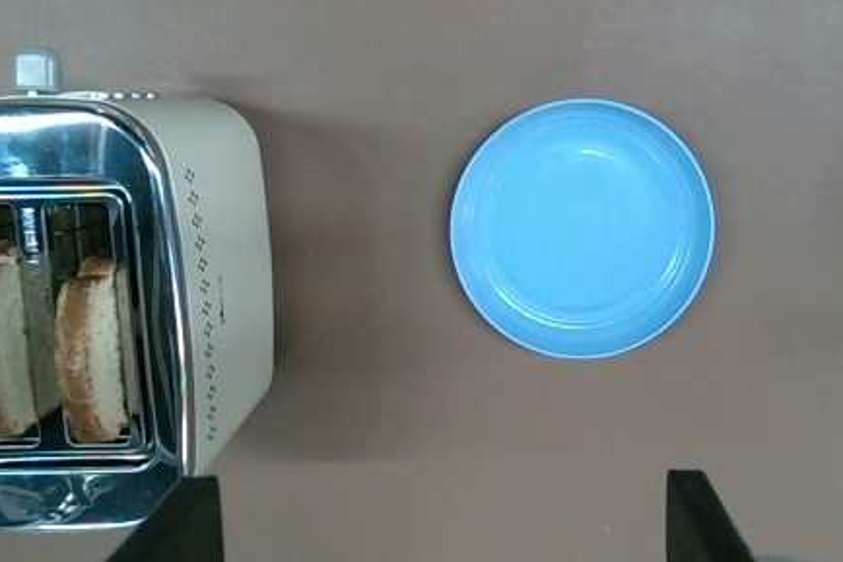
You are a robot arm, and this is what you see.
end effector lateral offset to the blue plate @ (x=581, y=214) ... 0.08 m right
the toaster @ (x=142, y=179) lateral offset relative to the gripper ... 0.18 m left
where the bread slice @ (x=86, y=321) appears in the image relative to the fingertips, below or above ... above
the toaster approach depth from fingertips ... 0.24 m
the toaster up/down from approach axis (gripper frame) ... 0.05 m up
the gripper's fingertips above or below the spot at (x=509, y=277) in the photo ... below
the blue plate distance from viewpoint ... 0.58 m
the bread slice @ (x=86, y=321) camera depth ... 0.38 m
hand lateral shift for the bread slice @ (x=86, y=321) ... 0.20 m left
